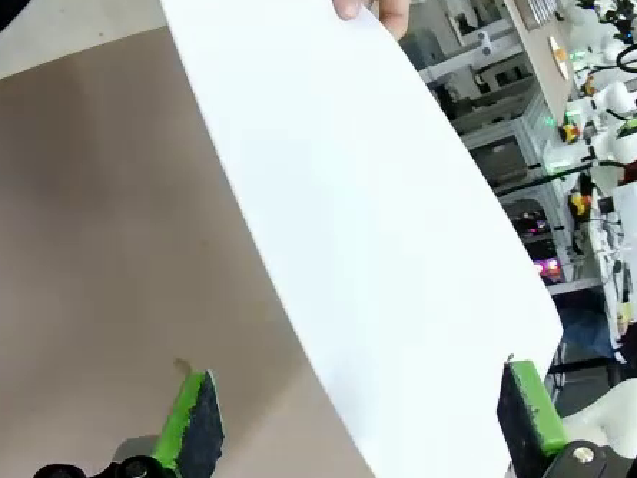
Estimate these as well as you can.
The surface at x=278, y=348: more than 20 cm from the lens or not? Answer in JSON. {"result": true}
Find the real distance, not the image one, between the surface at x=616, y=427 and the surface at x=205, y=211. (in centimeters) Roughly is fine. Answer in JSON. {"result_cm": 69}
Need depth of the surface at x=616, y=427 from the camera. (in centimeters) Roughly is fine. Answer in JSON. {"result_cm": 68}
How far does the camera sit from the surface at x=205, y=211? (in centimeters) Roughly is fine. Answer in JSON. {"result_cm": 41}
